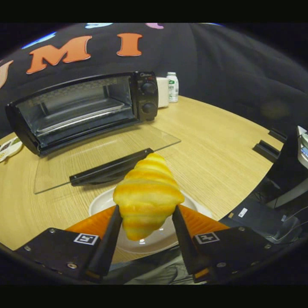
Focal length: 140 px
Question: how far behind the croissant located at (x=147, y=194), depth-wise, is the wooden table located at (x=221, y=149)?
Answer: It's 7.4in farther away.

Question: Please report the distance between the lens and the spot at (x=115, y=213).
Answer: Its depth is about 4.3in.

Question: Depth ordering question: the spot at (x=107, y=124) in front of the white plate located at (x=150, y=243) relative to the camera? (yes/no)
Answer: no

